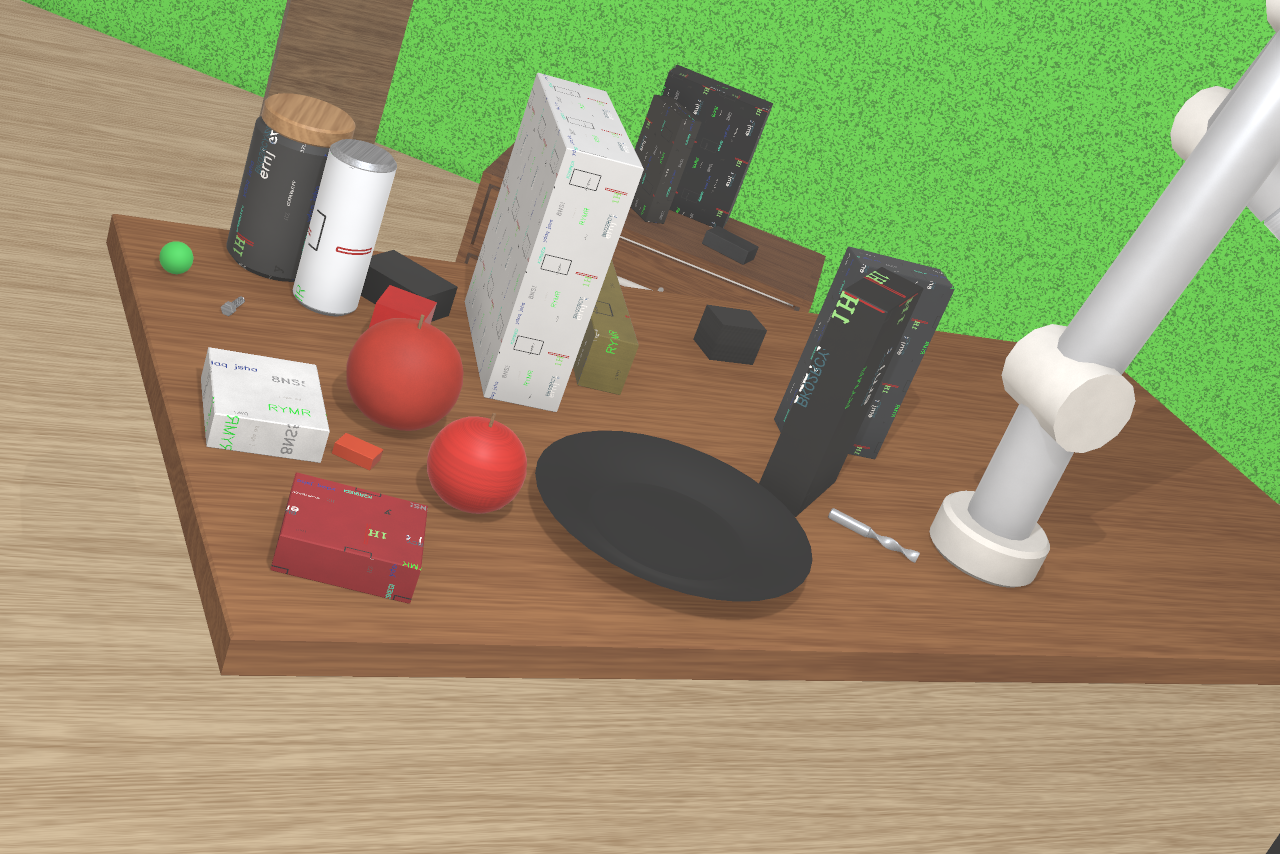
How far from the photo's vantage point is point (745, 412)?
1.406 m

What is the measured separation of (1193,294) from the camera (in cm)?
400.8

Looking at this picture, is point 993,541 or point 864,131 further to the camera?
point 864,131

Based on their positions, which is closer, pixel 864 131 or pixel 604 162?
pixel 604 162

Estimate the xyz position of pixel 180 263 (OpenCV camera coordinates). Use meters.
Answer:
(-0.357, -0.127, 1.261)

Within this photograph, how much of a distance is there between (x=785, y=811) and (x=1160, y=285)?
55.53 inches

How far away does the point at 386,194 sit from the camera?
126.6 centimetres

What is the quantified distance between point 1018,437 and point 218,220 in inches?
102.90

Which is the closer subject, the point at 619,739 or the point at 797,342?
the point at 797,342

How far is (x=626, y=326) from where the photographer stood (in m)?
1.355

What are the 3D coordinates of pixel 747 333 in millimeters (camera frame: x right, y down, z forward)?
(98, -85, 1478)

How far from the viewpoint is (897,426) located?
1490 millimetres

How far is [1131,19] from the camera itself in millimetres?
3780

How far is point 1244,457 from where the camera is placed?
414.9 centimetres

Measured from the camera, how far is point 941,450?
58.12 inches

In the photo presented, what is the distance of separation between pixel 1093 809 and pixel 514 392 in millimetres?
1783

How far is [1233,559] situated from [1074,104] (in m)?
2.605

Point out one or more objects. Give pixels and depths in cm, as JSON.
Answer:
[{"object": "box", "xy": [839, 387], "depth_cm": 122.2}]
